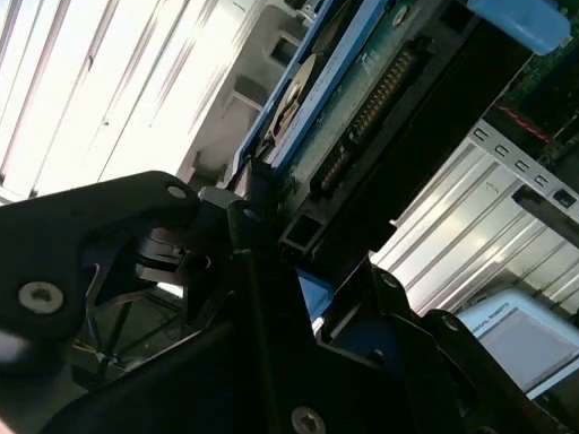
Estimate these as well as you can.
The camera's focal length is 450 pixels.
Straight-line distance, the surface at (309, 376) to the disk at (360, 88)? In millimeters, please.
Roughly 80 mm

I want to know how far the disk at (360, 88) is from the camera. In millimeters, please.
Roughly 123 mm

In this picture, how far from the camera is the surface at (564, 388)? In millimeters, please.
Roughly 2010 mm

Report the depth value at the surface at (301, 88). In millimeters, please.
Roughly 174 mm

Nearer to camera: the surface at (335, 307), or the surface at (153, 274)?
The surface at (153, 274)

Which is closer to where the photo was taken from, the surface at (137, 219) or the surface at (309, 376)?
The surface at (309, 376)

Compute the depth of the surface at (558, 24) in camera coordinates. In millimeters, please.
Roughly 95 mm

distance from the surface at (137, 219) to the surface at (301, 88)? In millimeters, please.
Roughly 99 mm

